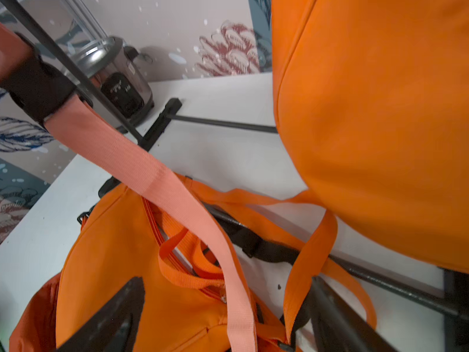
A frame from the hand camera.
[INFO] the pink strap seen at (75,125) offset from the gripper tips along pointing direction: 11.2 centimeters
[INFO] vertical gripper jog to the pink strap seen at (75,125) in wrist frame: 4.5 centimeters up
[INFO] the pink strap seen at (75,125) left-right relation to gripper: left
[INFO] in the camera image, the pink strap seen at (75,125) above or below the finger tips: above
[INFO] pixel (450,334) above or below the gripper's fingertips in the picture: below
